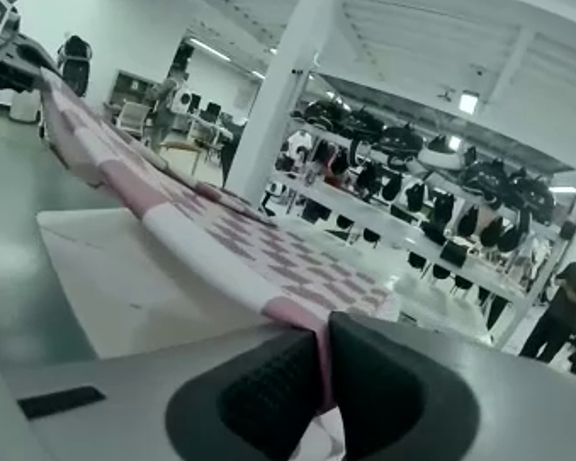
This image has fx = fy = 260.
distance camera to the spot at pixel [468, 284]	177.6cm
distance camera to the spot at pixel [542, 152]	95.9cm
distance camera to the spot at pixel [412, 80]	337.2cm
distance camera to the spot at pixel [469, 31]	152.6cm
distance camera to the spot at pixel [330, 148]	231.5cm
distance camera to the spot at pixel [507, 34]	127.8cm
